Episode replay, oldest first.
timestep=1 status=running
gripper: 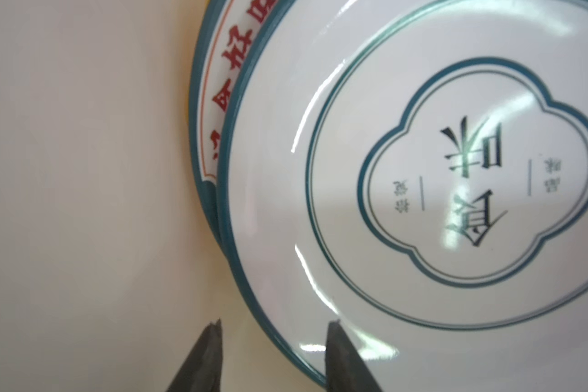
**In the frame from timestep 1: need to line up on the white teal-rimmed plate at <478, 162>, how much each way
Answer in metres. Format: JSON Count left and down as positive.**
{"left_m": -0.079, "down_m": -0.036}

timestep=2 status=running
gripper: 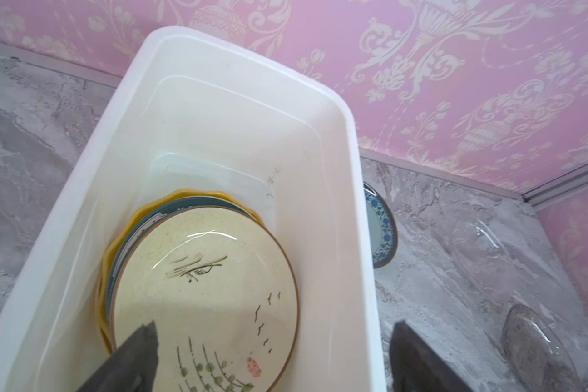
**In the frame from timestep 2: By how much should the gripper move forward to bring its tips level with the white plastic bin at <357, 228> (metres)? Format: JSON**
{"result_m": 0.154}

